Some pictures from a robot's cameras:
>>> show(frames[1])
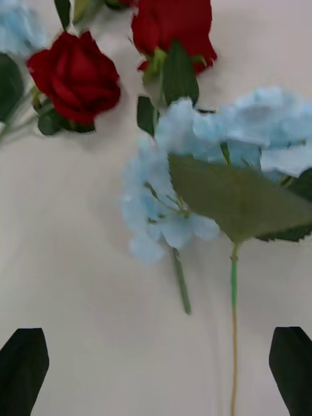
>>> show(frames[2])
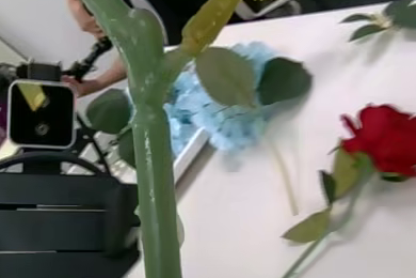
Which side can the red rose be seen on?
Right.

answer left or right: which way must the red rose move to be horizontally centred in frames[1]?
Right.

